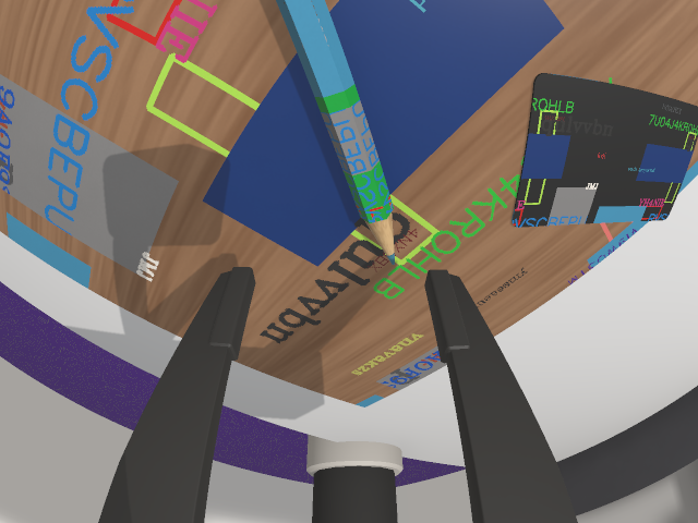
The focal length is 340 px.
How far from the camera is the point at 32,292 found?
136mm

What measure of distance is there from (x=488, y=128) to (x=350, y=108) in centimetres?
4.1

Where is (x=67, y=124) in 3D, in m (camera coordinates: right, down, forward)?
(-0.094, -0.045, 0.078)

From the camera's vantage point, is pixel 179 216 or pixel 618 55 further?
pixel 179 216

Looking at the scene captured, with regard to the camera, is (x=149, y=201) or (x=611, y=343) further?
(x=611, y=343)

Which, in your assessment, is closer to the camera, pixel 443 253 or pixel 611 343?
pixel 443 253

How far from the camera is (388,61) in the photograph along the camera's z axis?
74 mm

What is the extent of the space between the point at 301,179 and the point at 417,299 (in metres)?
0.068

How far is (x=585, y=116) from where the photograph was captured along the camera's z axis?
0.259 ft

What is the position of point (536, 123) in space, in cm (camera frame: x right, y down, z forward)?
(5.5, -4.0, 8.3)

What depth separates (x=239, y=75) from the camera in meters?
0.076

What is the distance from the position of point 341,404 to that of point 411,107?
18.1 centimetres

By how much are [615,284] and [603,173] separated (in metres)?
0.074

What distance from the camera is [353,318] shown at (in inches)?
5.56

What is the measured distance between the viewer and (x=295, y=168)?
0.312ft

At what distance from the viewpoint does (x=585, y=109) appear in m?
0.077

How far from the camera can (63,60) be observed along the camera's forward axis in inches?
2.51
